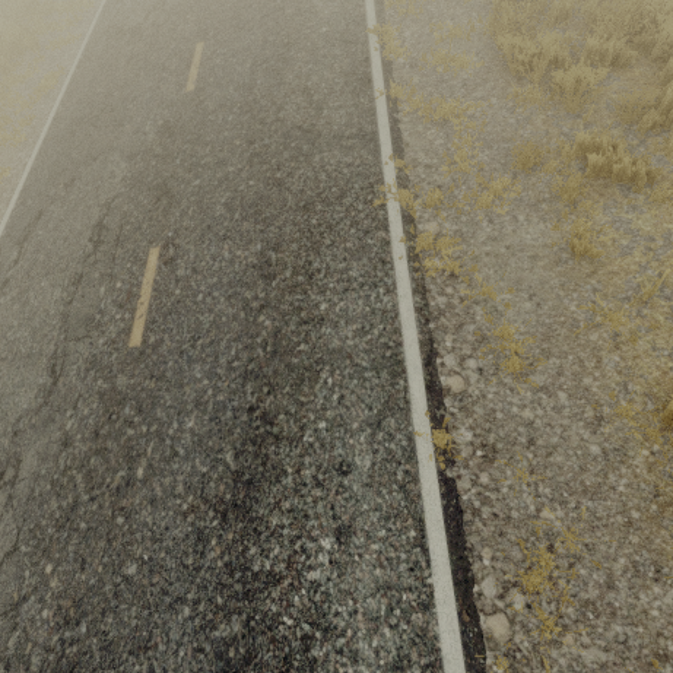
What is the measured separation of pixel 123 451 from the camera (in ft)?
17.6

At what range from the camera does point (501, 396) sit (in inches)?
200

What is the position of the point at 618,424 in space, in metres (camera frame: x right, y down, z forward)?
(2.73, 0.87, 4.70)

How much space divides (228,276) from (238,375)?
5.28 ft

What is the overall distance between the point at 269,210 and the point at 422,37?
188 inches

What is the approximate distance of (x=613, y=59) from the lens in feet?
24.1

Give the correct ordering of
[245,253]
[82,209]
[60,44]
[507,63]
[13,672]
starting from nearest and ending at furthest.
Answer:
[13,672] < [245,253] < [507,63] < [82,209] < [60,44]

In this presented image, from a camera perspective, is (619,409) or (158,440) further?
(158,440)

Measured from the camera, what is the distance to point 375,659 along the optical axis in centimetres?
390

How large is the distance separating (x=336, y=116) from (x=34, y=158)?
6571 millimetres

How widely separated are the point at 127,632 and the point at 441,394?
3.98 meters

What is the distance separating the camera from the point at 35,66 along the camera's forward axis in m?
12.4

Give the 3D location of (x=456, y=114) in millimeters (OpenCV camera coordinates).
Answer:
(1839, -3435, 7571)

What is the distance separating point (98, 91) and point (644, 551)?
1244 centimetres

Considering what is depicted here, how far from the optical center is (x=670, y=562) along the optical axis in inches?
159

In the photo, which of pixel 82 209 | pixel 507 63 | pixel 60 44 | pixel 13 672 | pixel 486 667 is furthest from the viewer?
pixel 60 44

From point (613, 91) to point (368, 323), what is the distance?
16.7 ft

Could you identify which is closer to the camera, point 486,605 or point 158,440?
point 486,605

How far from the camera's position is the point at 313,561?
14.4 ft

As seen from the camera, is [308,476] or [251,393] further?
[251,393]

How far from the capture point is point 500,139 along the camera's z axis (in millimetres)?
7078

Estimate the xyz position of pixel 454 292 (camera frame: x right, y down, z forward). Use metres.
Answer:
(1.43, -0.52, 5.86)

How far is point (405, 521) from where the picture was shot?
14.6ft
